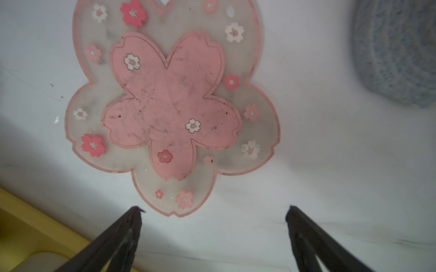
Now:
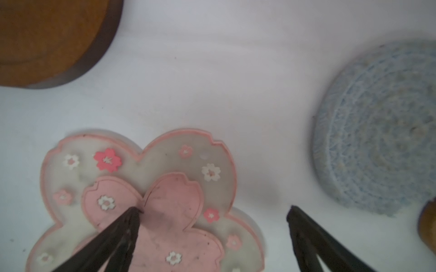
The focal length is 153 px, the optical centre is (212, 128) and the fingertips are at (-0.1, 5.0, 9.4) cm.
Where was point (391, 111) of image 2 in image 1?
out of view
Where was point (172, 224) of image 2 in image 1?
[192, 89]
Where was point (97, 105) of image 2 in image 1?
out of view
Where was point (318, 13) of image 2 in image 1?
out of view
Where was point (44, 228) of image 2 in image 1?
[79, 85]
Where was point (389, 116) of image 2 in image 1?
out of view
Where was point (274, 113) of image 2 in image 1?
out of view
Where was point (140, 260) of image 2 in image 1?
[162, 125]
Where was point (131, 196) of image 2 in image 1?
[155, 56]
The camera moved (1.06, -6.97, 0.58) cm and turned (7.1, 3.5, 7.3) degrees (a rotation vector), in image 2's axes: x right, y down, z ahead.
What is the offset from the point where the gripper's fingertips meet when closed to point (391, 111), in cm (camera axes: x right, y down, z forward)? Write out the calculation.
In image 1: out of view, so can't triangulate
Depth by eye ≈ 9.5 cm
Right of the camera = (x - centre x) * depth / focal length = (391 - 212) * 9.5 / 153 = 11.1 cm
Down from the camera = (y - centre y) * depth / focal length = (111 - 128) * 9.5 / 153 = -1.1 cm
Offset = (right, down, depth) - fingertips = (11.1, -1.1, 9.5) - (-0.1, 5.0, 9.4) = (11.2, -6.1, 0.1) cm
Would the fingertips close on that exact spot? no
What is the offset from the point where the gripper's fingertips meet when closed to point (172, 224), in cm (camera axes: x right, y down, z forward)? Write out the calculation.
In image 1: (192, 89)
Lens distortion: small
Corrected for the turn = (192, 89) rotated by (-7.1, -3.5, -7.3) degrees = (179, 112)
Parallax in y = 112 - 224 = -112 px
Pixels from centre = 112 - 128 = -16 px
Depth = (focal length * move down - pixels from centre * move ahead) / parallax = (153 * (-6.97) - (-16) * 0.58) / (-112) = (-1066.41 - (-9.28)) / (-112) = -1057.13 / (-112) = 9.4 cm
Right of the camera ≈ -2.5 cm
Down from the camera ≈ 5.6 cm
Offset = (right, down, depth) - fingertips = (-2.5, 5.6, 9.4) - (-0.1, 5.0, 9.4) = (-2.4, 0.6, 0.0) cm
Would the fingertips close on that exact spot? maybe
